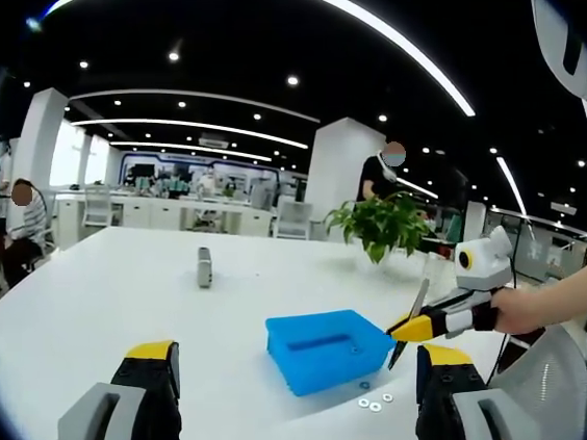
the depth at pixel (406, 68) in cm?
About 179.2 centimeters
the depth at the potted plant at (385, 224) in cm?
About 67.8 centimeters
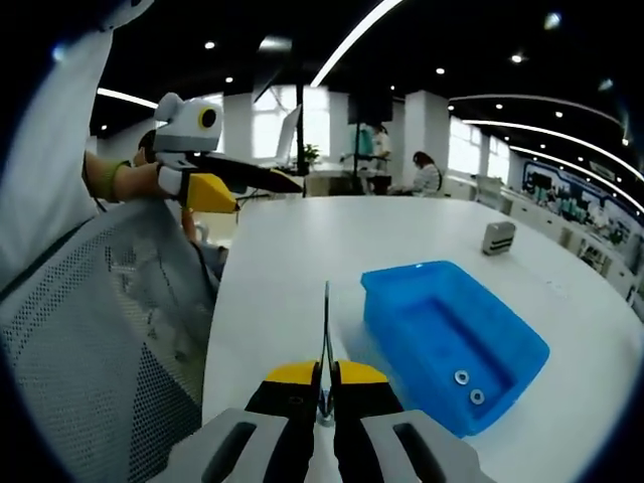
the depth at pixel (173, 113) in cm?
About 14.8 centimeters
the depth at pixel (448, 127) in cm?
About 313.7 centimeters
